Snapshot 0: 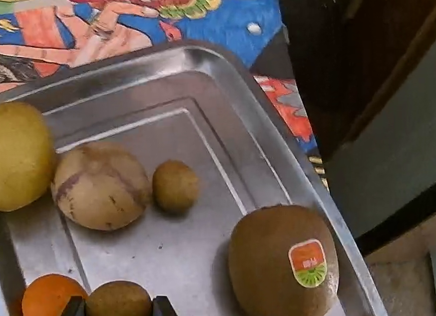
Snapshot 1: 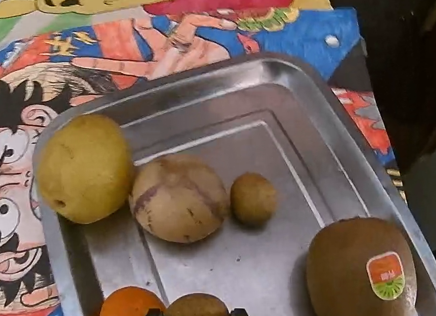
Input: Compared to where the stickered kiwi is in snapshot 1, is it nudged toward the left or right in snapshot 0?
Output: left
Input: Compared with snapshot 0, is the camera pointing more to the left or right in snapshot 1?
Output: left
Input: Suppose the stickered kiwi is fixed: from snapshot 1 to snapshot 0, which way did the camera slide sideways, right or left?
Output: right
